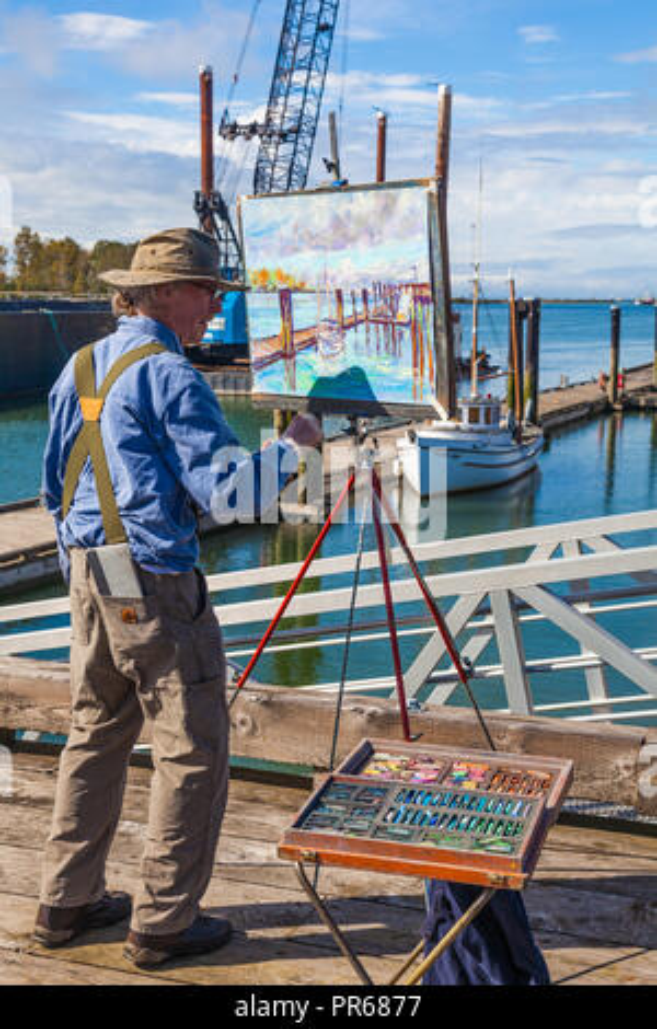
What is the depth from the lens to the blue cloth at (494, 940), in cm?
246.5
